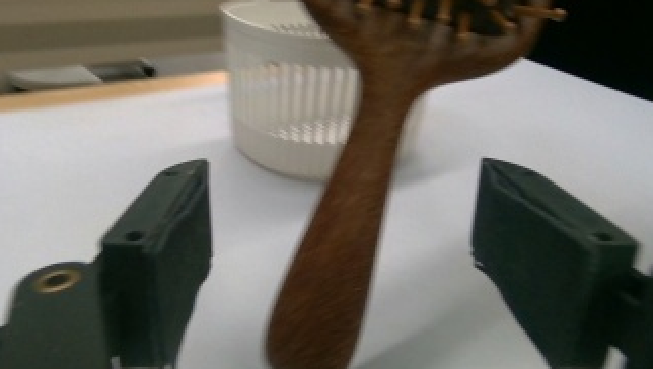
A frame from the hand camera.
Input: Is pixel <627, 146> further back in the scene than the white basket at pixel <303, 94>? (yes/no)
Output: yes
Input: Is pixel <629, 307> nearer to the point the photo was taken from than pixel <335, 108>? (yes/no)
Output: yes
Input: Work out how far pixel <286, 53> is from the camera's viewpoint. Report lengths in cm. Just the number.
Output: 25.7
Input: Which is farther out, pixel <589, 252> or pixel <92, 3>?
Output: pixel <92, 3>
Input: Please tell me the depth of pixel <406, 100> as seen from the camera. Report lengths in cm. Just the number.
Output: 14.0
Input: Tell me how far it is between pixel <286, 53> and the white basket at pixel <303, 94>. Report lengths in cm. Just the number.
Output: 2.6
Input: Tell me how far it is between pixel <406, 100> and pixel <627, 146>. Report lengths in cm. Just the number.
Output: 35.6
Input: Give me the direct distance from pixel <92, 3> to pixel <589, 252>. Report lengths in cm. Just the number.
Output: 143.4
